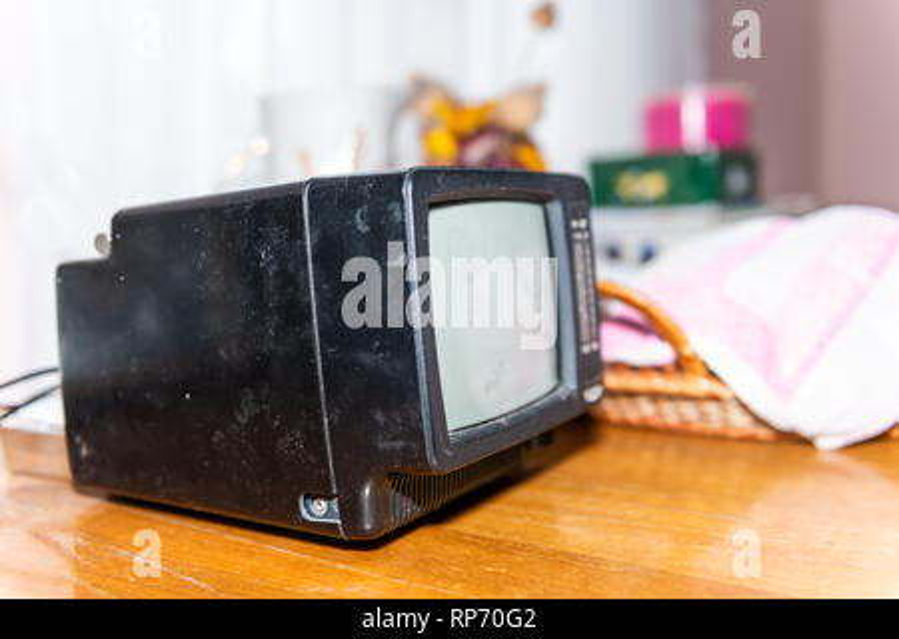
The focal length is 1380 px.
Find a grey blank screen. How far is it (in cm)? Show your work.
Location: (494, 342)
Endpoints: (490, 202), (494, 418)
Apparent size = √((494 − 490)² + (418 − 202)²) = 216 px
Physical size ≈ 9.2 cm
Distance from the camera = focal length × physical size ÷ apparent size = 1380 × 9.2 ÷ 216 = 58.8 cm
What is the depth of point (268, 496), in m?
0.556
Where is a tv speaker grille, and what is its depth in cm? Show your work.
Location: (444, 486)
Endpoints: (388, 510), (520, 456)
Apparent size = √((520 − 388)² + (510 − 456)²) = 143 px
Physical size ≈ 5.9 cm
Distance from the camera = focal length × physical size ÷ apparent size = 1380 × 5.9 ÷ 143 = 56.9 cm
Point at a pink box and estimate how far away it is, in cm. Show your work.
Location: (698, 120)
Endpoints: (644, 128), (750, 112)
Apparent size = √((750 − 644)² + (128 − 112)²) = 107 px
Physical size ≈ 8.8 cm
Distance from the camera = focal length × physical size ÷ apparent size = 1380 × 8.8 ÷ 107 = 113.5 cm
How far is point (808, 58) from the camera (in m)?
1.518
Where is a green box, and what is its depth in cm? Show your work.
Location: (678, 178)
Endpoints: (594, 182), (758, 176)
Apparent size = √((758 − 594)² + (182 − 176)²) = 164 px
Physical size ≈ 12.4 cm
Distance from the camera = focal length × physical size ÷ apparent size = 1380 × 12.4 ÷ 164 = 104.3 cm
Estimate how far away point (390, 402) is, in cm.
52.1
